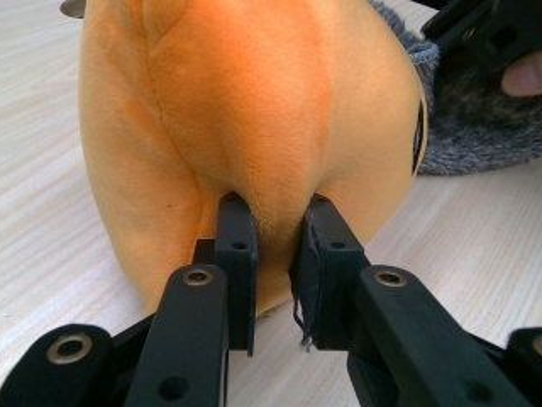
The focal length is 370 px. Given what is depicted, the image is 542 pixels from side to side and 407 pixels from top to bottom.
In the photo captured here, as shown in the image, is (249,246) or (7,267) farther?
(7,267)

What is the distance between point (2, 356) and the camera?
0.129 meters

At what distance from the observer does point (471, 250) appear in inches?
7.44

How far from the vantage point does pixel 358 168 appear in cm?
10.6

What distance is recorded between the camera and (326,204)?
98 mm

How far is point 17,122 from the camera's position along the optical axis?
210 mm

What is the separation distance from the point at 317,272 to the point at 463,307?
4.71 inches

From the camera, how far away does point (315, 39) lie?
10.2cm

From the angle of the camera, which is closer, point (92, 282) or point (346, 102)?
point (346, 102)

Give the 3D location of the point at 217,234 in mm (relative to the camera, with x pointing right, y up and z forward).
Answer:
(-12, -7, 80)

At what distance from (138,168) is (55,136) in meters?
0.146

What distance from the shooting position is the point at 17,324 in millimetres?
137

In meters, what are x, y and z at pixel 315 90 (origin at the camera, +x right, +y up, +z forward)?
(0.012, 0.031, 0.102)

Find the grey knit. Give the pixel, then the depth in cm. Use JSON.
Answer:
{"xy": [475, 119], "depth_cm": 21.5}

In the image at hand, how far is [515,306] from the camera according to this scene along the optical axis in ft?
0.562

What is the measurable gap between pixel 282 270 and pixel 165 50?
0.216 feet

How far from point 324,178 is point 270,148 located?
2.1cm

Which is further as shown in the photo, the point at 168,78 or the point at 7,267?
the point at 7,267

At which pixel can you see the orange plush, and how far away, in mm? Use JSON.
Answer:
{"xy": [246, 102], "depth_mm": 95}
